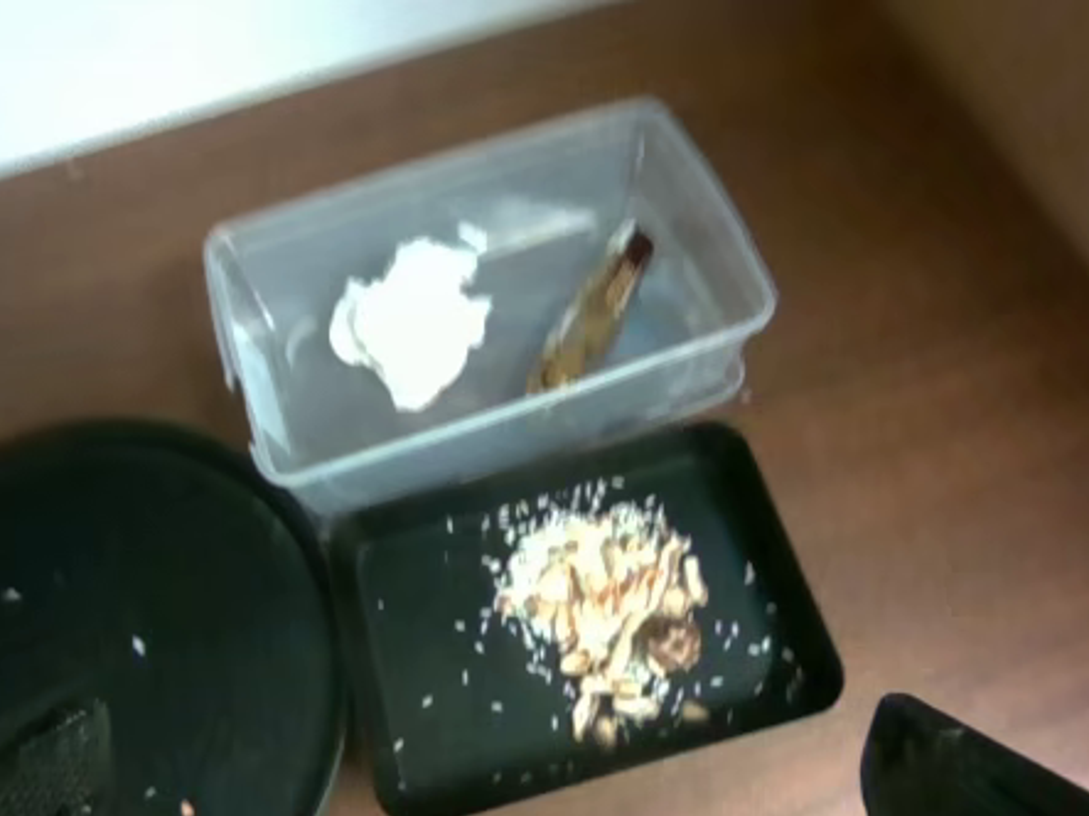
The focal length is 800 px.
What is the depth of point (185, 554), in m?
0.531
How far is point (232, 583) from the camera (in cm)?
52.1
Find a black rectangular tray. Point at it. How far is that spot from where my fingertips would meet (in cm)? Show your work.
Where the fingertips would meet: pixel (478, 734), depth ~ 9.5 cm
Black rectangular tray: pixel (490, 750), depth ~ 47.3 cm
Forward = object depth - fingertip depth = 47.3 - 9.5 = 37.8 cm
Right of the fingertips ~ 0.6 cm
Down from the fingertips ~ 14.9 cm
Distance = sqrt(forward**2 + right**2 + down**2) = sqrt(37.8**2 + 0.6**2 + 14.9**2) = 40.6 cm
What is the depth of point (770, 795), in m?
0.457
